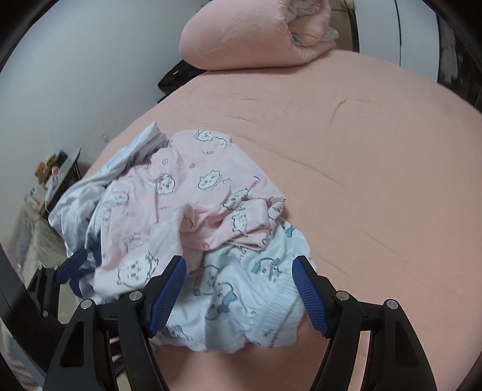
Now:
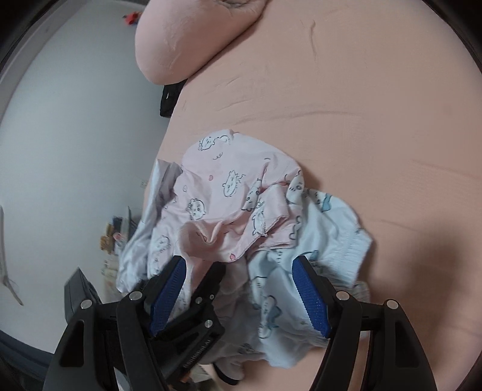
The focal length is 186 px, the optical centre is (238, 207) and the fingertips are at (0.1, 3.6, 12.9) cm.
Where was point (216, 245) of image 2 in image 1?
[194, 232]
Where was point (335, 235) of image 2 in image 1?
[292, 255]
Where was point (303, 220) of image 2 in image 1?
[272, 234]
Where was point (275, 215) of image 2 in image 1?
[258, 221]
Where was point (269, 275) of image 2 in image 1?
[222, 268]
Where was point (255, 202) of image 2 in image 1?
[236, 205]
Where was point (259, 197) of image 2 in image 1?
[241, 203]
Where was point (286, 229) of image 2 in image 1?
[260, 234]
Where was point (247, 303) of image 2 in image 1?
[189, 287]
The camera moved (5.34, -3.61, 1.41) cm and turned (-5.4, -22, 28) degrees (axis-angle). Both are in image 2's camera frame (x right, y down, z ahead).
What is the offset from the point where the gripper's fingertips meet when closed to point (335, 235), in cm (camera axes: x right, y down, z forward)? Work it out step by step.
Match in image 1: (292, 255)
Lens distortion: large, but it mostly cancels out here
Corrected for the turn = (292, 255) rotated by (5.4, 22, -28) degrees = (397, 189)
Parallax in x = 397 − 335 = 62 px
Pixels from centre = 397 − 238 = 159 px
Depth = (focal length × move right − pixels from centre × move ahead) ÷ parallax = (186 × 5.34 − 159 × 1.41) ÷ 62 = (993.24 − 224.19) ÷ 62 = 769.05 ÷ 62 = 12.4 cm
Right of the camera ≈ 7.2 cm
Down from the camera ≈ 2.1 cm
From the fingertips = (right, down, depth) − fingertips = (7.2, 2.1, 12.4) − (0.1, 3.6, 12.9) = (7.1, -1.5, -0.5) cm
Is that point where the fingertips would close? no
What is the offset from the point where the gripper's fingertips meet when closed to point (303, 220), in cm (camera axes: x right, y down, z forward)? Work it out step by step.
Match in image 1: (272, 234)
Lens distortion: small
Corrected for the turn = (272, 234) rotated by (5.4, 22, -28) degrees = (359, 178)
Parallax in x = 359 − 303 = 56 px
Pixels from centre = 359 − 238 = 121 px
Depth = (focal length × move right − pixels from centre × move ahead) ÷ parallax = (186 × 5.34 − 121 × 1.41) ÷ 56 = (993.24 − 170.61) ÷ 56 = 822.63 ÷ 56 = 14.7 cm
Right of the camera ≈ 5.3 cm
Down from the camera ≈ 1.1 cm
From the fingertips = (right, down, depth) − fingertips = (5.3, 1.1, 14.7) − (0.1, 3.6, 12.9) = (5.2, -2.5, 1.8) cm
Is that point where the fingertips would close? no
